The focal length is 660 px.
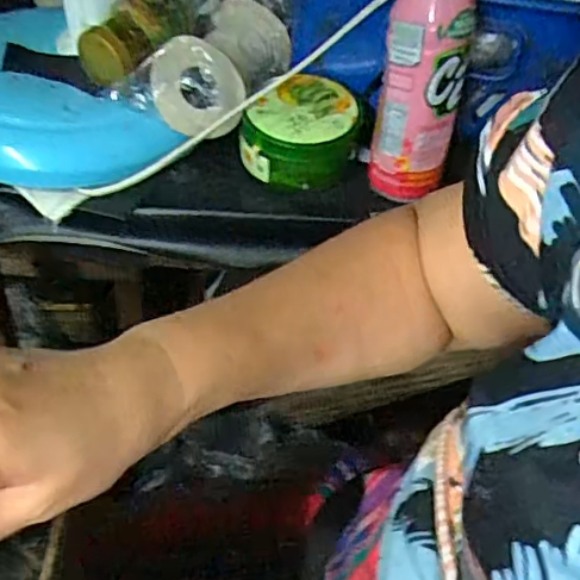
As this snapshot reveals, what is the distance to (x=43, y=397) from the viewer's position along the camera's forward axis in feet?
0.788

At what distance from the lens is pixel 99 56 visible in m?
0.545

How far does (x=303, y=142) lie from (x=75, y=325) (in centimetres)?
58.8

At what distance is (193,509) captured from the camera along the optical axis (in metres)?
0.482

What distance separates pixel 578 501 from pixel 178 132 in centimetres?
45.5

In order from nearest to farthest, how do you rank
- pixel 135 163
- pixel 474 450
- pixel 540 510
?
1. pixel 540 510
2. pixel 474 450
3. pixel 135 163

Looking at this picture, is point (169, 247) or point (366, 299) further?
point (169, 247)

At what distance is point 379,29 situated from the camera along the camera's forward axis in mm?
545

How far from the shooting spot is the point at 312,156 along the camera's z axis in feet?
1.817

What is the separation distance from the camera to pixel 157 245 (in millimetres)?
571

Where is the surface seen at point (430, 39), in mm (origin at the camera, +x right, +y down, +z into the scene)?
(98, -175, 469)

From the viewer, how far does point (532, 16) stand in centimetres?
51.5

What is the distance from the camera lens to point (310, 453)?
0.505 metres

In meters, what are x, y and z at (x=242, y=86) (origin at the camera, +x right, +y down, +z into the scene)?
(-0.040, -0.171, 0.555)

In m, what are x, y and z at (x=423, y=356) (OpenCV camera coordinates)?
(0.074, 0.037, 0.378)

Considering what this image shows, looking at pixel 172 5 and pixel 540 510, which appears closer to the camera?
pixel 540 510

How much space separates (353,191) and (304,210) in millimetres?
46

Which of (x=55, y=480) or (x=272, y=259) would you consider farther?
(x=272, y=259)

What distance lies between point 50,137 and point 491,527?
0.463m

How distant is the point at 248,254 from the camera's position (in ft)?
1.866

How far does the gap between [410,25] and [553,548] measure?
37.2 cm

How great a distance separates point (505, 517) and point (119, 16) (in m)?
0.495

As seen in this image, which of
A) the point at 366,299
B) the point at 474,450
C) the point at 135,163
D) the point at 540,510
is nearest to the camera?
the point at 540,510
